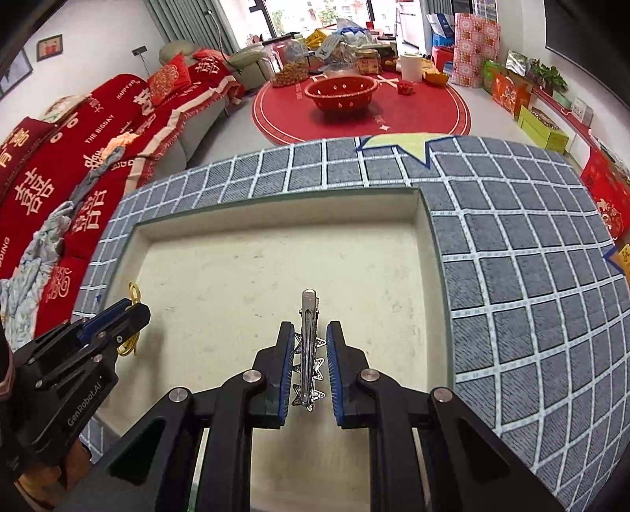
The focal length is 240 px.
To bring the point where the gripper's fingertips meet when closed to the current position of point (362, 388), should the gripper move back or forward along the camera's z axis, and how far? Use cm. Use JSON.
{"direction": "back", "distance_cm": 5.8}

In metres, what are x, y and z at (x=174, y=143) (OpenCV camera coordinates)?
(-0.701, -0.655, 1.001)

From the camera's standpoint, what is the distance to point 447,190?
188 mm

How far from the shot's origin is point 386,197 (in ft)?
0.528

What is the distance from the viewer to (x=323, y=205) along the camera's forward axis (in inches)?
6.98

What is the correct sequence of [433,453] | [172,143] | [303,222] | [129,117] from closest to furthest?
[433,453], [303,222], [172,143], [129,117]

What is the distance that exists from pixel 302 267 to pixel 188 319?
10.5 centimetres

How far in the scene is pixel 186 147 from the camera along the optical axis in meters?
1.144

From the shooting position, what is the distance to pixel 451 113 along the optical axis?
17.43 inches

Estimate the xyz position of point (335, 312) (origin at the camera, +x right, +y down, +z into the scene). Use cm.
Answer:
(1.8, 2.9, 15.8)

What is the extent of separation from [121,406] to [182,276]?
0.496 feet

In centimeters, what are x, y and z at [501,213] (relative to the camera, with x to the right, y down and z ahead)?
(17.5, -5.1, 16.3)

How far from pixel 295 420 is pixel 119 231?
37.2 centimetres

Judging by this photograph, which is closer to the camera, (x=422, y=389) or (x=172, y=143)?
(x=422, y=389)

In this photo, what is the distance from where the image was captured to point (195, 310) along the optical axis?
0.603ft

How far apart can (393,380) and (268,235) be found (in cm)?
16.0

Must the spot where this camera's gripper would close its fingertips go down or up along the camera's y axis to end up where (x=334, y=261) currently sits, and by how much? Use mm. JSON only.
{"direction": "up", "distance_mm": 42}

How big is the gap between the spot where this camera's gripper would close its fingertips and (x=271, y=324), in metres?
0.043

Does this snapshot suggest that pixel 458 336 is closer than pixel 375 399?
No

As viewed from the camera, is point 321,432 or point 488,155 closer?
point 321,432

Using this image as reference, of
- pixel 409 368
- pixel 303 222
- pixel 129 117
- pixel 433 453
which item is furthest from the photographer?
pixel 129 117

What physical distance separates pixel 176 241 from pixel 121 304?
0.100 meters

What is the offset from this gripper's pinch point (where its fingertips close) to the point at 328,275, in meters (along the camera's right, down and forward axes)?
(0.013, -0.032, 0.043)

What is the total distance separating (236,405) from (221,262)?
157 mm

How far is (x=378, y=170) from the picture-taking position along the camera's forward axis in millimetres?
218

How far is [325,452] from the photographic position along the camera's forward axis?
115 millimetres

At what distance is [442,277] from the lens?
0.121 meters
